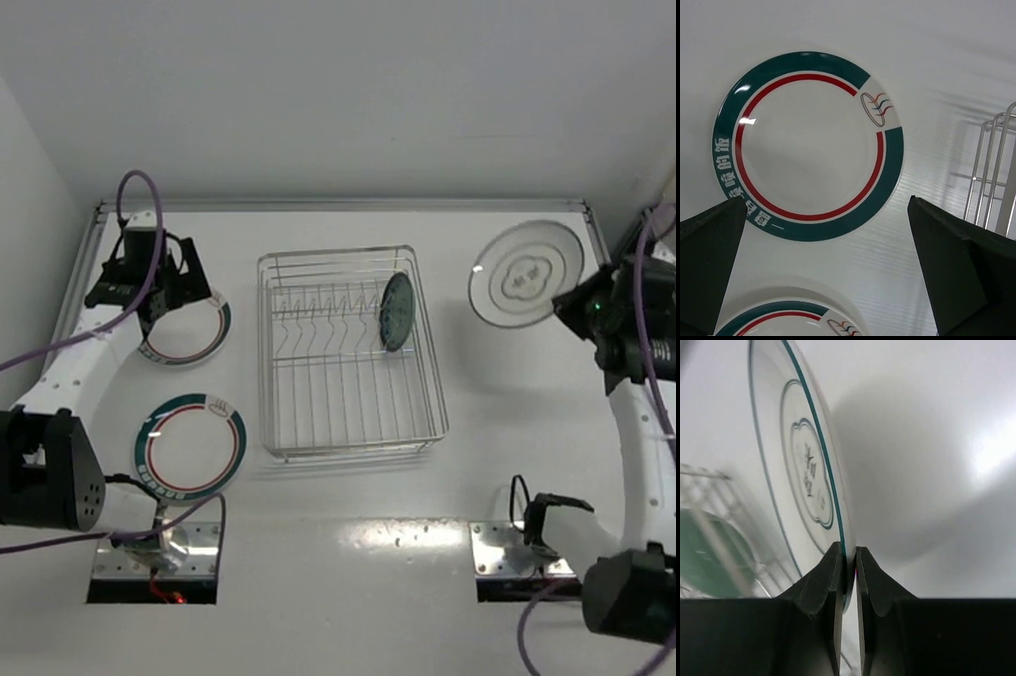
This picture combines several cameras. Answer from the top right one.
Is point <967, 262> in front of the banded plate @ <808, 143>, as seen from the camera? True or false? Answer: true
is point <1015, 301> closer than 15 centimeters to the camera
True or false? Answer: true
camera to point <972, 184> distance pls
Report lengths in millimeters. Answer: about 323 millimeters
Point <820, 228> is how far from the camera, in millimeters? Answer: about 296 millimeters
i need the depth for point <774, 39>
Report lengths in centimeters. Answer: about 29.5 centimeters
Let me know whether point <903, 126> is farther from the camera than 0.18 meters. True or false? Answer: true
